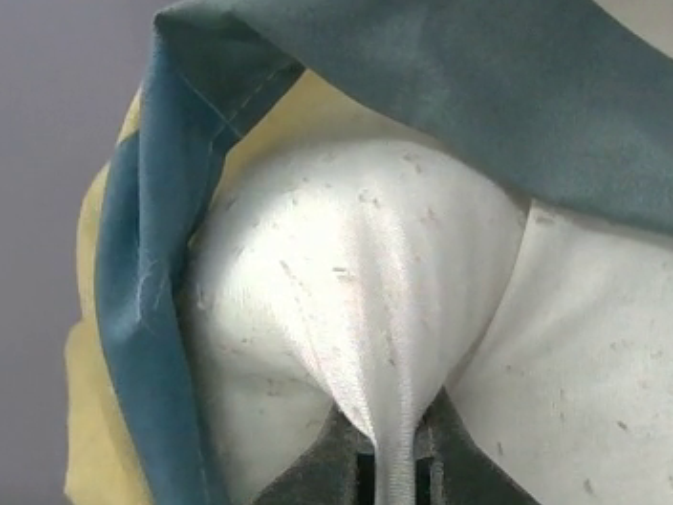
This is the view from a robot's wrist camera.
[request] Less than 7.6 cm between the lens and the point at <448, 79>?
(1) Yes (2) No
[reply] (2) No
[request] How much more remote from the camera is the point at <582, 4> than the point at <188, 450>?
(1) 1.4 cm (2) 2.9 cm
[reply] (2) 2.9 cm
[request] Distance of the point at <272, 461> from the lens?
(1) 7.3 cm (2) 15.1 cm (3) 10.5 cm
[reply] (2) 15.1 cm
